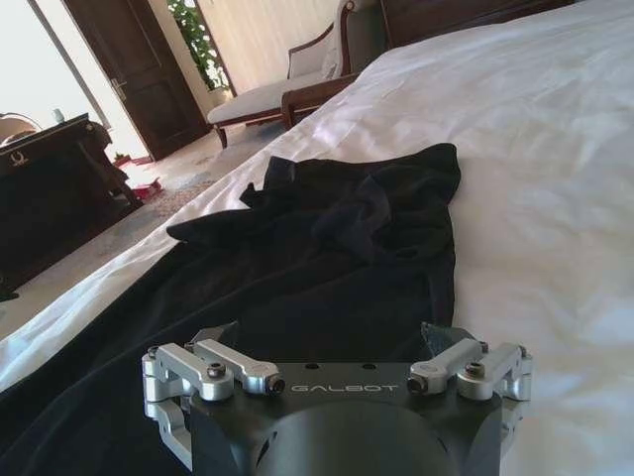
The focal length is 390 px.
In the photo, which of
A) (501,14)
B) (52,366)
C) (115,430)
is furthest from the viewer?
(501,14)

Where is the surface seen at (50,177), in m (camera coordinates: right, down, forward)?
(-2.013, -0.487, 2.949)

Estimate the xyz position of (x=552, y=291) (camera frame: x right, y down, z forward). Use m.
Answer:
(0.183, 0.039, 0.294)

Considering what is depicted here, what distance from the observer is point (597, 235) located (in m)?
0.328

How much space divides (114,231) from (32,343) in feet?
8.904

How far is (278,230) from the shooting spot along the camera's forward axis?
0.490m

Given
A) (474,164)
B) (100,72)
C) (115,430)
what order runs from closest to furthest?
(115,430) → (474,164) → (100,72)

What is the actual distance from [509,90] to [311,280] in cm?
53.0

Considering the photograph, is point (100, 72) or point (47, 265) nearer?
point (47, 265)

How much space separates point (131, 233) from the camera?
2778 millimetres

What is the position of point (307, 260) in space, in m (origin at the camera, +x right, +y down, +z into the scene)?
(-0.005, 0.021, 0.423)

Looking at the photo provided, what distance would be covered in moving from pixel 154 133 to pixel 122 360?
4861 mm

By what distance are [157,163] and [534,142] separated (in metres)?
4.730

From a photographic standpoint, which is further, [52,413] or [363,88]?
[363,88]

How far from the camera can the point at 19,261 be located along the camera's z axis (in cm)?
275.5

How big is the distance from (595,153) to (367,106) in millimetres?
536

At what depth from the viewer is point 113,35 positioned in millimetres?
4213

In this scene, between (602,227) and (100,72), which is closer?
(602,227)

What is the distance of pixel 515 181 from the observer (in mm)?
427

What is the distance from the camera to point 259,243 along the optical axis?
1.603 ft

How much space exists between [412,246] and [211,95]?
5.519 m

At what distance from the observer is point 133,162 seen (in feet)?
16.168

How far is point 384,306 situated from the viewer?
32.5 cm
